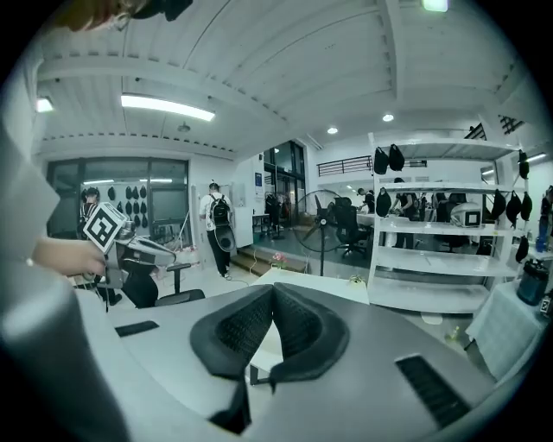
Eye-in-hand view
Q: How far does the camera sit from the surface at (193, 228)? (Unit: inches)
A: 105.6 in
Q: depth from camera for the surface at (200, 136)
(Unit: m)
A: 2.250 m
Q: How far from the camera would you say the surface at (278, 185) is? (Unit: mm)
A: 4848 mm
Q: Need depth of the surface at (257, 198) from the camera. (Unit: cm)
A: 392.5 cm
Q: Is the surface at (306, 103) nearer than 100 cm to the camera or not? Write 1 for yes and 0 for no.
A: 0
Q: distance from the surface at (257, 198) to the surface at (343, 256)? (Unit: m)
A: 2.803 m
